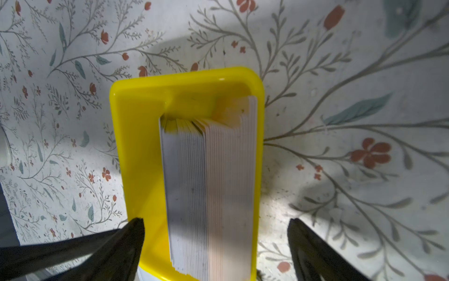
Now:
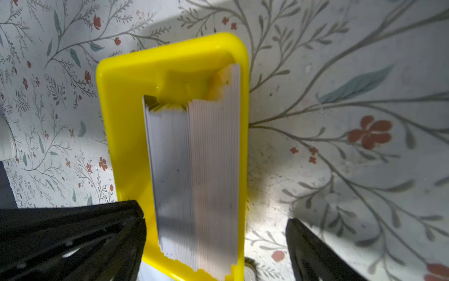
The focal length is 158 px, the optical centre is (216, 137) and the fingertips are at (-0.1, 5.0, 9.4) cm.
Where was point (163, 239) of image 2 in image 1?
[174, 254]
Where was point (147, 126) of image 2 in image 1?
[163, 147]
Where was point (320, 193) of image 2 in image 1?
[324, 207]
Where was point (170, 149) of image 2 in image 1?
[186, 169]
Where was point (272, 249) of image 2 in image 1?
[277, 260]
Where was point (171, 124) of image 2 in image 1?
[187, 146]
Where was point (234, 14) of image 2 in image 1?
[243, 39]
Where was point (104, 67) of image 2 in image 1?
[118, 88]
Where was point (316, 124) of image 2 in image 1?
[321, 144]
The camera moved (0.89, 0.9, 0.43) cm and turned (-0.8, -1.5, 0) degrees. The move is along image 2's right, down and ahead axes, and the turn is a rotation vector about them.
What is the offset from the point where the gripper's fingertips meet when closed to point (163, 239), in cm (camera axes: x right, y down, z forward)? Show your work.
Same point in image 1: (174, 254)
Lens distortion: small
Corrected for the turn = (174, 254) rotated by (0.8, 1.5, 0) degrees = (179, 250)
Disparity in x = 179 - 163 = 16 px
Pixels from centre = 179 - 216 = -37 px
Depth = (focal length × move right - pixels from centre × move ahead) / disparity = (158 × 0.89 - (-37) × 0.43) / 16 = (140.62 - (-15.91)) / 16 = 156.53 / 16 = 9.8 cm
Right of the camera ≈ -3.3 cm
Down from the camera ≈ 6.0 cm
Offset = (right, down, depth) - fingertips = (-3.3, 6.0, 9.8) - (-0.1, 5.0, 9.4) = (-3.2, 1.0, 0.4) cm
Between the fingers? maybe
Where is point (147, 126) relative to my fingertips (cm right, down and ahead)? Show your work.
Same point in image 1: (163, 147)
Lens distortion: small
Corrected for the turn = (163, 147) rotated by (0.8, 1.5, 0) degrees = (168, 145)
Disparity in x = 168 - 147 = 21 px
Pixels from centre = 168 - 216 = -48 px
Depth = (focal length × move right - pixels from centre × move ahead) / disparity = (158 × 0.89 - (-48) × 0.43) / 21 = (140.62 - (-20.64)) / 21 = 161.26 / 21 = 7.7 cm
Right of the camera = (x - centre x) × depth / focal length = (147 - 216) × 7.7 / 158 = -3.4 cm
Down from the camera = (y - centre y) × depth / focal length = (126 - 137) × 7.7 / 158 = -0.5 cm
Offset = (right, down, depth) - fingertips = (-3.4, -0.5, 7.7) - (-0.1, 5.0, 9.4) = (-3.3, -5.5, -1.7) cm
Between the fingers? no
